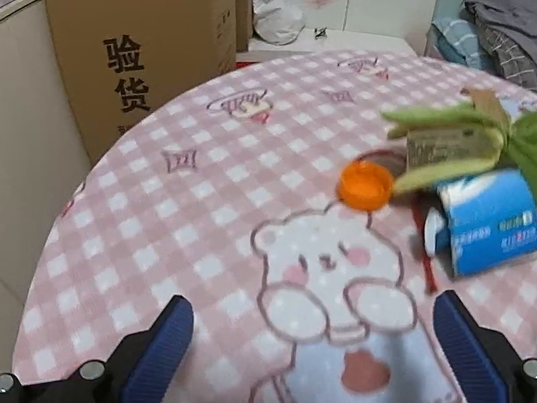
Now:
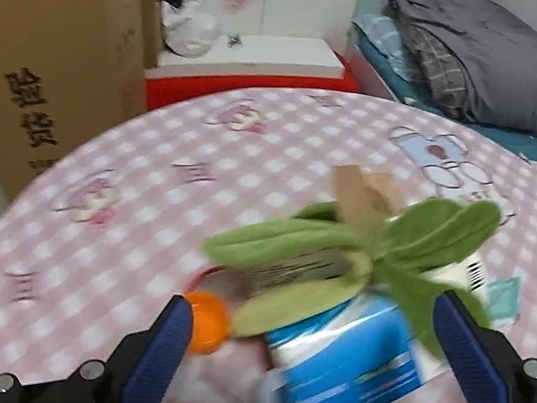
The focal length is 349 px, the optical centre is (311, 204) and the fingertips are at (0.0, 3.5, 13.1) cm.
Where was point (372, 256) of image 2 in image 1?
[505, 133]
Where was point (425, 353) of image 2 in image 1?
out of view
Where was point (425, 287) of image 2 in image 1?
out of view
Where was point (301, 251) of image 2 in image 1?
[458, 121]
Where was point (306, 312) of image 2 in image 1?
[459, 170]
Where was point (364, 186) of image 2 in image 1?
[491, 98]
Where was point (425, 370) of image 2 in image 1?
out of view
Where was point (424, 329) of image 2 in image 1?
out of view
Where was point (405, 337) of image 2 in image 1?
[530, 200]
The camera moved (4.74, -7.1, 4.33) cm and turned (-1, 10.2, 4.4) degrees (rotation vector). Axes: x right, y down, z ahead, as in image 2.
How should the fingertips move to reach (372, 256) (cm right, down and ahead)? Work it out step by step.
In image 1: (505, 133)
Lens distortion: too large to triangulate
Estimated depth ≈ 14.2 cm
Right of the camera = (x - centre x) * depth / focal length = (372 - 311) * 14.2 / 349 = 2.5 cm
Down from the camera = (y - centre y) * depth / focal length = (256 - 204) * 14.2 / 349 = 2.1 cm
Offset = (right, down, depth) - fingertips = (2.5, 2.1, 14.2) - (0.0, 3.5, 13.1) = (2.5, -1.4, 1.1) cm
If I closed now, would that point be between the fingertips? maybe
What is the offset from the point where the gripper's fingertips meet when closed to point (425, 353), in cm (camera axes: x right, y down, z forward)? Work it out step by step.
In image 1: out of view, so can't triangulate
Estimated depth ≈ 14.1 cm
Right of the camera ≈ 5.1 cm
Down from the camera ≈ 6.7 cm
Offset = (right, down, depth) - fingertips = (5.1, 6.7, 14.1) - (0.0, 3.5, 13.1) = (5.1, 3.2, 1.0) cm
If I closed now, would that point be between the fingertips? no
